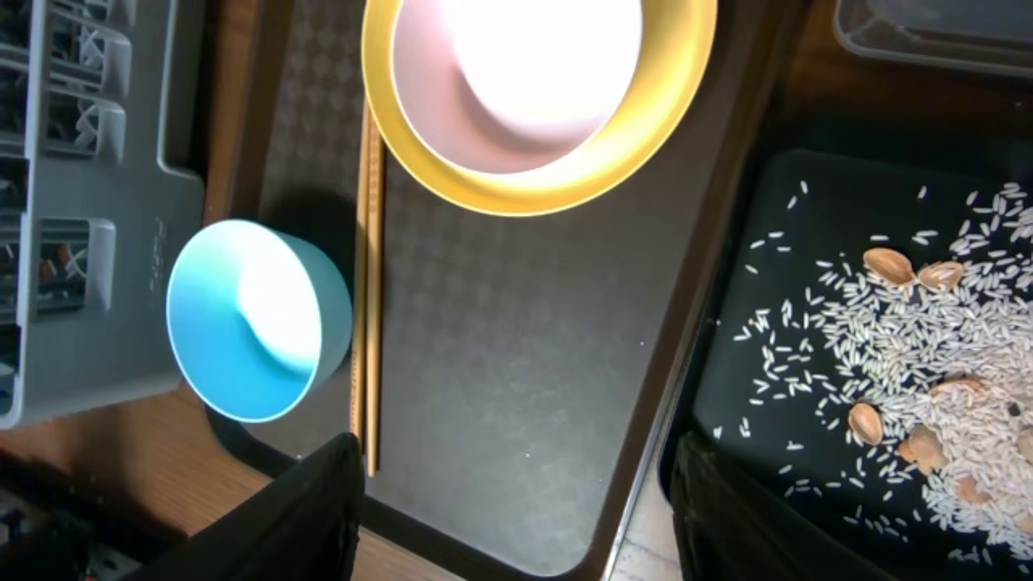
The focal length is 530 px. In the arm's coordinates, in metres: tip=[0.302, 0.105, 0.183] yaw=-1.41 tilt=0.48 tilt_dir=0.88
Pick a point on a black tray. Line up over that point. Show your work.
Black tray: pixel (865, 167)
Where the gripper would land: (632, 330)
Offset right in the image: about 0.102 m
Offset up in the image: about 0.080 m
Image right, in the arm's axes = (cos(yaw), sin(yaw)) = (cos(-1.41), sin(-1.41)) = (0.160, -0.987)
Image up, in the arm's axes = (-sin(yaw), cos(yaw)) = (0.987, 0.160)
Move = offset right * image right + offset up * image up = 0.102 * (0.160, -0.987) + 0.080 * (0.987, 0.160) = (0.095, -0.088) m
Target = tip + move = (0.302, 0.105) + (0.095, -0.088) = (0.397, 0.017) m
Distance to move = sqrt(0.095^2 + (-0.088)^2) = 0.129 m
Lined up before moving (within 0.02 m)? 0.129 >= 0.02, so no
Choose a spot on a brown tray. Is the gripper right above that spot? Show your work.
Brown tray: pixel (543, 305)
Where the gripper would land: (632, 330)
Offset right in the image: about -0.048 m
Offset up in the image: about 0.011 m
Image right, in the arm's axes = (cos(yaw), sin(yaw)) = (cos(-1.41), sin(-1.41)) = (0.160, -0.987)
Image up, in the arm's axes = (-sin(yaw), cos(yaw)) = (0.987, 0.160)
Move = offset right * image right + offset up * image up = -0.048 * (0.160, -0.987) + 0.011 * (0.987, 0.160) = (0.003, 0.049) m
Target = tip + move = (0.302, 0.105) + (0.003, 0.049) = (0.305, 0.154) m
Distance to move = sqrt(0.003^2 + 0.049^2) = 0.049 m
Lined up (within 0.02 m)? 0.049 >= 0.02, so no
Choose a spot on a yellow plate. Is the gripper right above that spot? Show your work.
Yellow plate: pixel (543, 191)
Where the gripper would land: (632, 330)
Offset right in the image: about -0.044 m
Offset up in the image: about 0.072 m
Image right, in the arm's axes = (cos(yaw), sin(yaw)) = (cos(-1.41), sin(-1.41)) = (0.160, -0.987)
Image up, in the arm's axes = (-sin(yaw), cos(yaw)) = (0.987, 0.160)
Move = offset right * image right + offset up * image up = -0.044 * (0.160, -0.987) + 0.072 * (0.987, 0.160) = (0.064, 0.055) m
Target = tip + move = (0.302, 0.105) + (0.064, 0.055) = (0.366, 0.160) m
Distance to move = sqrt(0.064^2 + 0.055^2) = 0.084 m
Lined up (within 0.02 m)? 0.084 >= 0.02, so no
